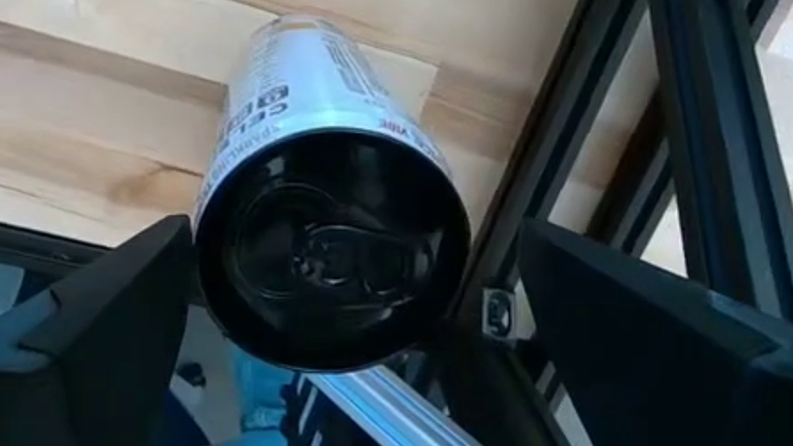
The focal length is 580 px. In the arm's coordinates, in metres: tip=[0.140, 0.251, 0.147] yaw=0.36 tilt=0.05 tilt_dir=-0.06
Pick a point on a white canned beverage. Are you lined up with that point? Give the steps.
White canned beverage: at (324, 123)
Spot straight below the gripper: (370, 224)
Offset right in the picture ~ -0.008 m
Offset up in the picture ~ 0.020 m
Picture right, in the arm's axes = (cos(yaw), sin(yaw)) = (cos(0.36), sin(0.36)) = (0.936, 0.352)
Picture up, in the arm's axes = (-sin(yaw), cos(yaw)) = (-0.352, 0.936)
Move = offset right * picture right + offset up * picture up = -0.008 * (0.936, 0.352) + 0.020 * (-0.352, 0.936) = (-0.015, 0.016) m
Goal = tip + move = (0.140, 0.251) + (-0.015, 0.016) = (0.125, 0.267) m
Length of the move = sqrt((-0.015)**2 + 0.016**2) = 0.022 m
Lined up (within 0.02 m)? 0.022 >= 0.02, so no
